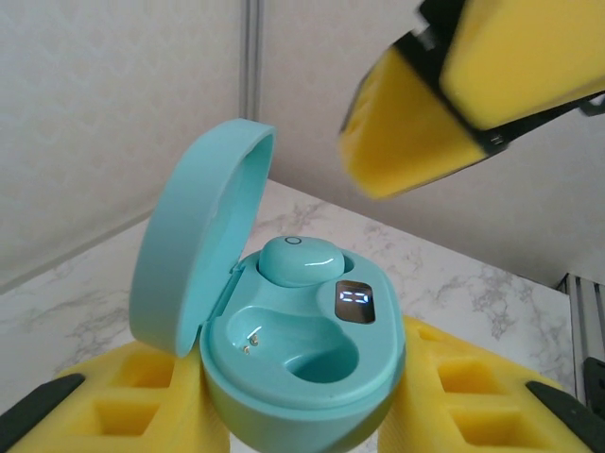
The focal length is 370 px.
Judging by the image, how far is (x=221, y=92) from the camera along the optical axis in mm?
786

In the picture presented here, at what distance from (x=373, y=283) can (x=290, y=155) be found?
81.9 centimetres

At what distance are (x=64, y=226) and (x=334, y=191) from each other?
1.775ft

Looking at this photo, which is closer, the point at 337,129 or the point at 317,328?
the point at 317,328

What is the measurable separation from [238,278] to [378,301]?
0.106 feet

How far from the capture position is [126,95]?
592 millimetres

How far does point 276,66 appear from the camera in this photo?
0.80 m

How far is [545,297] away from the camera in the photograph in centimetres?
61.6

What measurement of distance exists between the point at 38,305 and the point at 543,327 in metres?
0.72

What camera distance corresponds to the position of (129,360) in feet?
0.22

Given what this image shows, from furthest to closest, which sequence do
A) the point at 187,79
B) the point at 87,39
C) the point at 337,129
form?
the point at 337,129 > the point at 187,79 > the point at 87,39

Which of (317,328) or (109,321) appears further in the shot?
(109,321)

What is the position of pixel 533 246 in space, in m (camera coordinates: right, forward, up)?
(0.441, 0.692, -0.039)

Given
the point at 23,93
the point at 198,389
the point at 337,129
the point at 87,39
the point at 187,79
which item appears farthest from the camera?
the point at 337,129

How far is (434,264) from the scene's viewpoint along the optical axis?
65.8 centimetres

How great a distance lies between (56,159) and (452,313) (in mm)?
630

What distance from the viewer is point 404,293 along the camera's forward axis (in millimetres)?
588

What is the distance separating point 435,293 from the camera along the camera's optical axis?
23.45 inches

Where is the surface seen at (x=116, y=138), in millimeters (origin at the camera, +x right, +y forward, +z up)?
(-301, 606, 145)

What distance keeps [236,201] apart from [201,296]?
29 millimetres

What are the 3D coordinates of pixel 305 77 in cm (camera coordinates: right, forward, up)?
(1.3, 77.5, 31.2)

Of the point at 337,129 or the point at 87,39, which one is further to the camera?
the point at 337,129

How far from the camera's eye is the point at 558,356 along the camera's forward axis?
51.3cm
